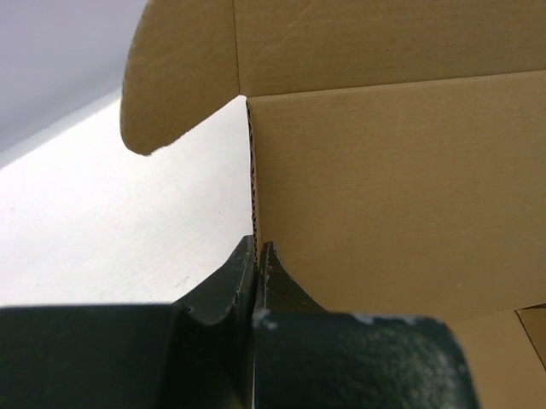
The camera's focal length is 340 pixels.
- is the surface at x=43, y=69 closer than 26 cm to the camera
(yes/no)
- No.
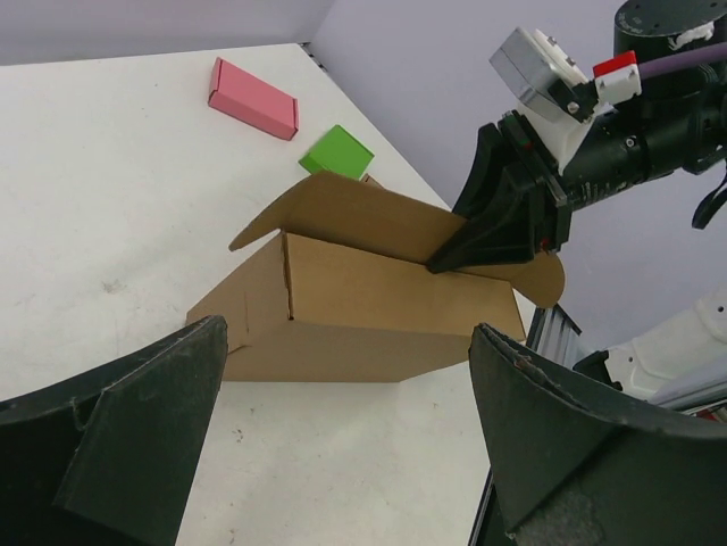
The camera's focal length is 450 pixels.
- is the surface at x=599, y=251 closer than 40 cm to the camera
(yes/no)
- No.
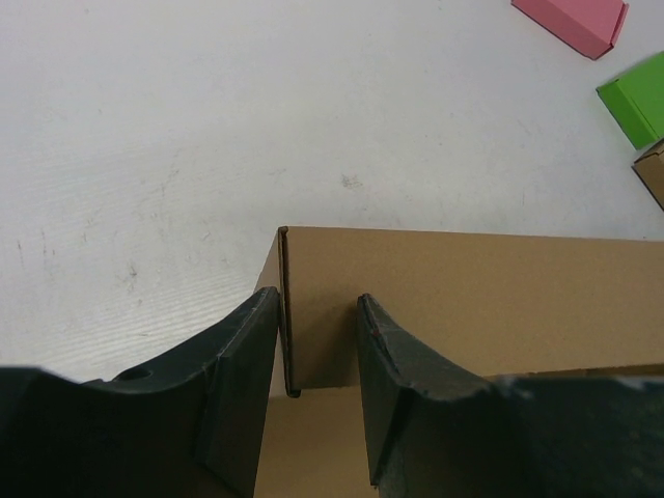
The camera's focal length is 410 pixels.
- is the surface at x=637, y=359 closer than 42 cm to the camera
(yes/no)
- Yes.
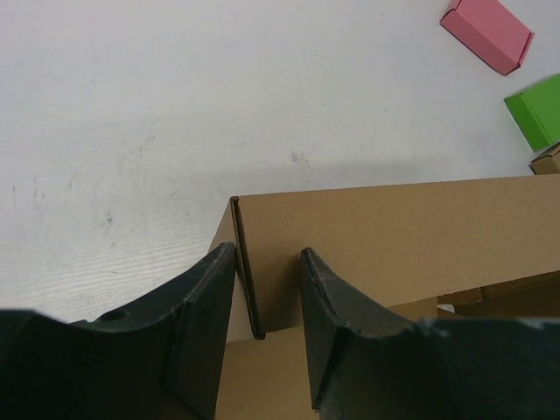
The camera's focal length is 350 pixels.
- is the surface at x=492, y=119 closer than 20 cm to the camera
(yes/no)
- No.
